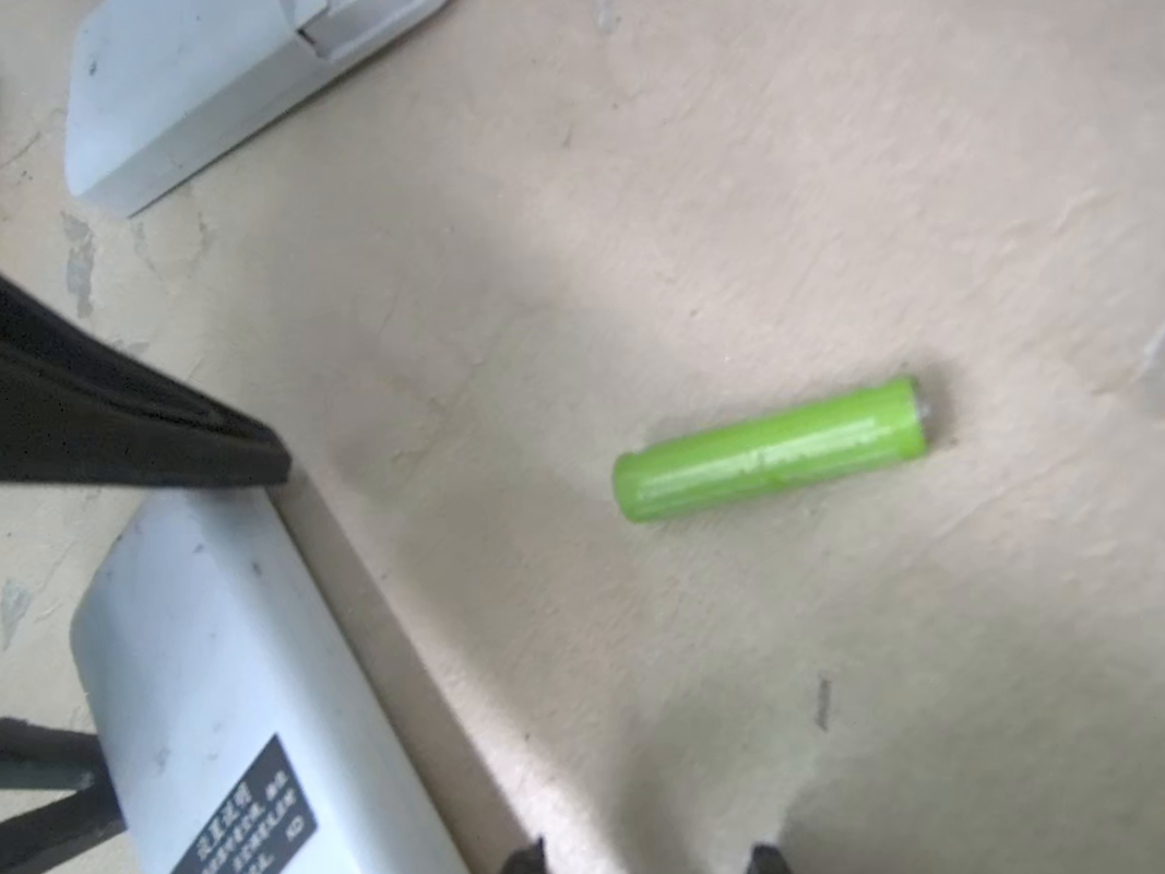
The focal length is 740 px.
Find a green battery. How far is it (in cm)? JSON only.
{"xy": [771, 448], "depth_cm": 9.8}
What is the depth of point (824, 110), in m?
0.112
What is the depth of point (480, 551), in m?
0.130
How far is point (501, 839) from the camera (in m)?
0.119
